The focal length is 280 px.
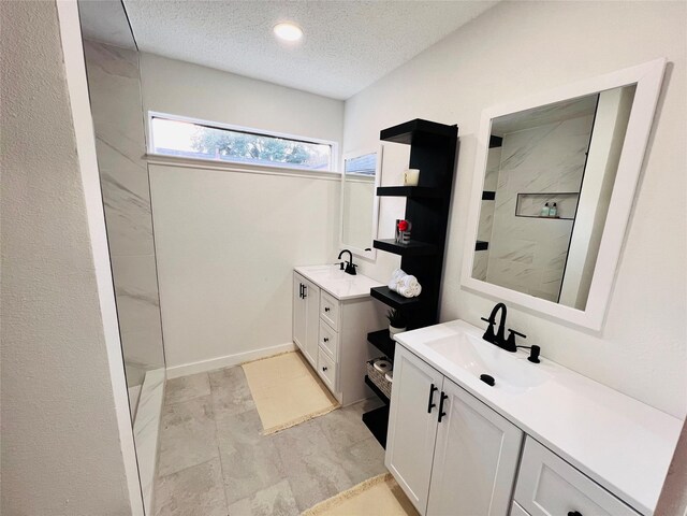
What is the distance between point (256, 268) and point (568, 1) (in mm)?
2531

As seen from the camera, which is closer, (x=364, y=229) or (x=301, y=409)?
(x=301, y=409)

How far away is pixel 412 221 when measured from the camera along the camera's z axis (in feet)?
5.97

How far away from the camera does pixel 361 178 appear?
8.35ft

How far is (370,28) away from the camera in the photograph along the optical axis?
1.63 meters

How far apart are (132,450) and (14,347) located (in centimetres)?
49

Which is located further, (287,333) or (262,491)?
(287,333)

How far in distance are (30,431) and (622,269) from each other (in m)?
1.87

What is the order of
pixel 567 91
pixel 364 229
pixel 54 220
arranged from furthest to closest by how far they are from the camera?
pixel 364 229
pixel 567 91
pixel 54 220

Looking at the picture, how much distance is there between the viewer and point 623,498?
2.22 ft

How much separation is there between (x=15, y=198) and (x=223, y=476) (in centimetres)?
168

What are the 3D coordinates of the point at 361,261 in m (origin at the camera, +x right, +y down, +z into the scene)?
(0.17, 0.04, 2.62)

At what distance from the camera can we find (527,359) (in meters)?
1.26

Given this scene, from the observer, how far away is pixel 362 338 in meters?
2.09

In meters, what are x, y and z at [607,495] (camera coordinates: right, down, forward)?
(0.67, 0.60, 0.70)

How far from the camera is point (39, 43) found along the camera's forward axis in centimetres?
56

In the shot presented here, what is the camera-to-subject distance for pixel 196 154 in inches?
92.8

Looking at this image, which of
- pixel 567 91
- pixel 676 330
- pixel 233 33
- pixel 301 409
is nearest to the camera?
pixel 676 330

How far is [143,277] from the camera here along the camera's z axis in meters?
2.09

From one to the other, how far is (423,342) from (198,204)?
2.02 metres

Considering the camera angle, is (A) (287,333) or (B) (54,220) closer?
(B) (54,220)

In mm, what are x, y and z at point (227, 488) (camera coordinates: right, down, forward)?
(-633, 1251, 1509)

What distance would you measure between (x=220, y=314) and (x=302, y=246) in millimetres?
965
